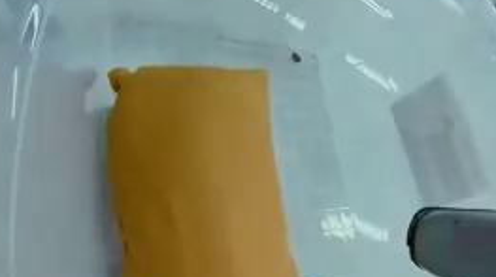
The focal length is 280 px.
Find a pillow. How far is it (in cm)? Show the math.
Location: (195, 183)
Endpoints: (124, 264), (286, 235)
Apparent size = √((286 − 124)² + (264 − 235)²) = 165 px
True size ≈ 14.0 cm
Depth = focal length × true size ÷ apparent size = 280 × 14.0 ÷ 165 = 23.8 cm
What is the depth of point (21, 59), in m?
0.300
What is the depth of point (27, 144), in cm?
27.9
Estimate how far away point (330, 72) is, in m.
0.524
